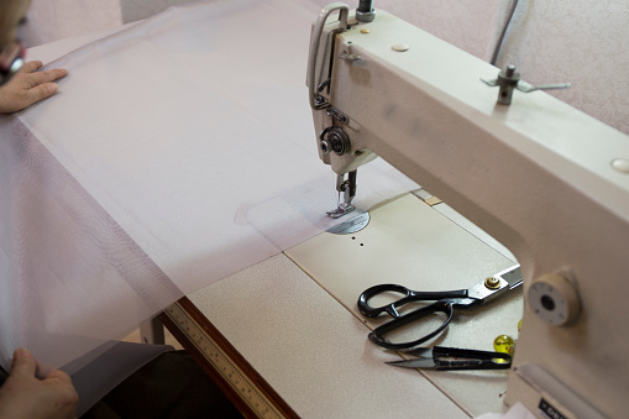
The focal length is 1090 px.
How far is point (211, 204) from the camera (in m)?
1.20
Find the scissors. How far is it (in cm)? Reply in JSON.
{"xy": [436, 307], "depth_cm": 102.9}
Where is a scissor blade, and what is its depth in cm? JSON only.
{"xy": [414, 363], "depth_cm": 98.3}
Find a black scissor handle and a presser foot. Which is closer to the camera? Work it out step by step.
Black scissor handle: pixel (402, 300), depth ≈ 103.0 cm
Presser foot: pixel (345, 193), depth ≈ 114.0 cm
Comparison: 103.0 < 114.0
Closer to the camera: black scissor handle
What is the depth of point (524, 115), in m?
0.90
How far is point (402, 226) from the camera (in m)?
1.14
